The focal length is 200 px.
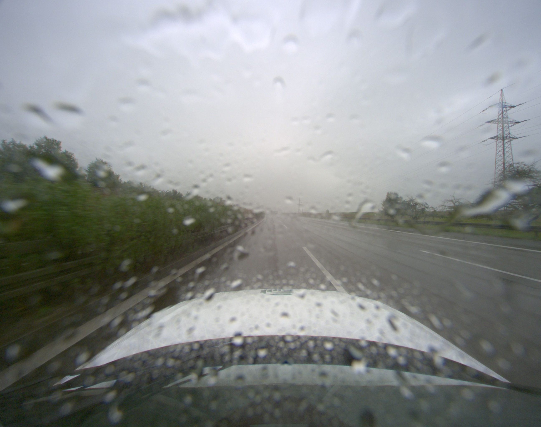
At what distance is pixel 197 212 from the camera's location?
900 cm

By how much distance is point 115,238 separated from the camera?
4.36 meters

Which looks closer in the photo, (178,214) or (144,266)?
(144,266)

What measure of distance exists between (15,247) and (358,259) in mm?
7399

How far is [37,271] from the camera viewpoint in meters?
3.04

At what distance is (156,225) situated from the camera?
5.90m

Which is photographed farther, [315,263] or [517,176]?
[517,176]

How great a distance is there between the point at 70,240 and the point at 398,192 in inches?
2460

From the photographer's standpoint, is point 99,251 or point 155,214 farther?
point 155,214

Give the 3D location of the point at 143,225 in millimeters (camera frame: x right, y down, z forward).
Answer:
(-3606, 373, 5591)

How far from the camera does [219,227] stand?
1149cm

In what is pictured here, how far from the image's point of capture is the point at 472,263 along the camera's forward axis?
232 inches

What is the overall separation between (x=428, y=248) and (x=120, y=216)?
10.5 m

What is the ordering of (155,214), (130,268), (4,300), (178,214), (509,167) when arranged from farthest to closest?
(509,167) > (178,214) > (155,214) > (130,268) > (4,300)

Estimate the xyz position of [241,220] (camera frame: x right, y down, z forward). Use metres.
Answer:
(-3.44, 0.87, 21.28)

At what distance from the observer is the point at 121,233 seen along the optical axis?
435cm

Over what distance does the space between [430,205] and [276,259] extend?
157 ft

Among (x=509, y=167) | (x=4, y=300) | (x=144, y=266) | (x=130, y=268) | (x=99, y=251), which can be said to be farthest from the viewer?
(x=509, y=167)

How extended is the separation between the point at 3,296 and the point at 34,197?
1.56 m

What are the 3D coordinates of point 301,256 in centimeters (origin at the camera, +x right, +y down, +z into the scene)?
(94, 153, 705)

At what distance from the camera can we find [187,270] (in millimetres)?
5590

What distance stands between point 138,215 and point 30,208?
6.53ft

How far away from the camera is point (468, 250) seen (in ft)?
25.4
